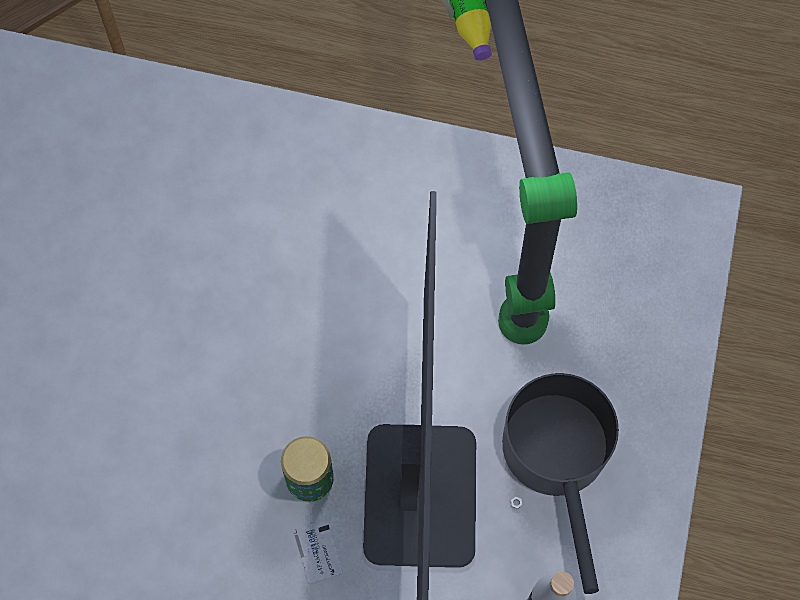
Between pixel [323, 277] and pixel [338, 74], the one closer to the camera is pixel [323, 277].
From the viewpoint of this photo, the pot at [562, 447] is 2.1 m away.
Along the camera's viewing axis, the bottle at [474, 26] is 2.2 m out.
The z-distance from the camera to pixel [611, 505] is 2.1 m.
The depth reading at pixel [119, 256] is 2.2 m.
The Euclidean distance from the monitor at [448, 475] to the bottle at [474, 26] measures 0.7 m.
